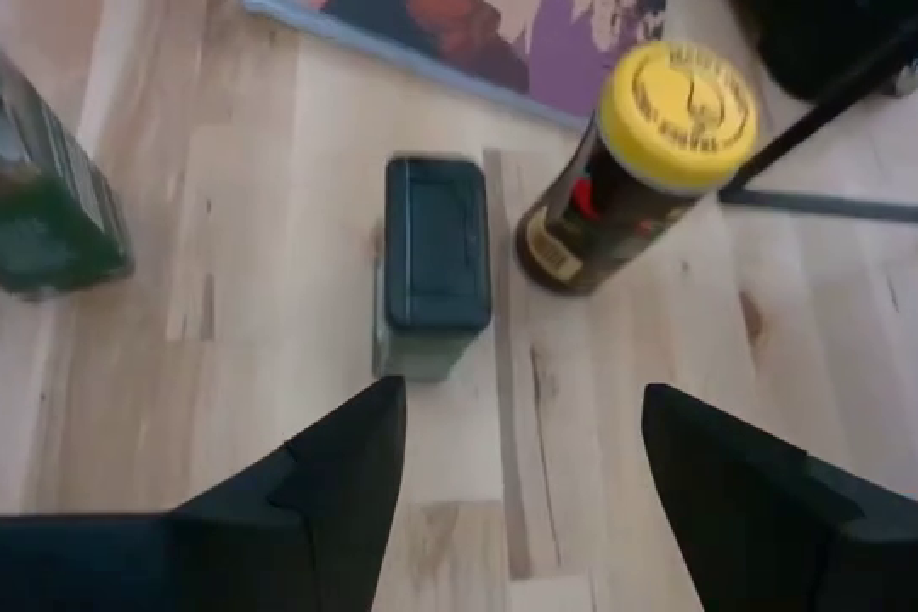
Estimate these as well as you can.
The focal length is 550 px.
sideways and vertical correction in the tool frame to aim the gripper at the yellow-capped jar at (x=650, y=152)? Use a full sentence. To center the yellow-capped jar at (x=650, y=152) on the tool axis, the gripper moves 39 millimetres right and 43 millimetres up.
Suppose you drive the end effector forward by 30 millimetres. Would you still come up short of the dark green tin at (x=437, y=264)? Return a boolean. true
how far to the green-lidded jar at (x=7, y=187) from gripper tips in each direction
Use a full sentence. Getting the fingertips onto the green-lidded jar at (x=7, y=187) requires moving 141 millimetres left, 34 millimetres up and 57 millimetres forward.
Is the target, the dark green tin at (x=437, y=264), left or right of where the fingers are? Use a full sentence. To line up with the dark green tin at (x=437, y=264), the gripper must shift left.
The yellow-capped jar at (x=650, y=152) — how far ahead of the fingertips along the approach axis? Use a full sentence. Ignoring sideways offset, the yellow-capped jar at (x=650, y=152) is ahead of the fingertips along the tool axis by 68 millimetres.
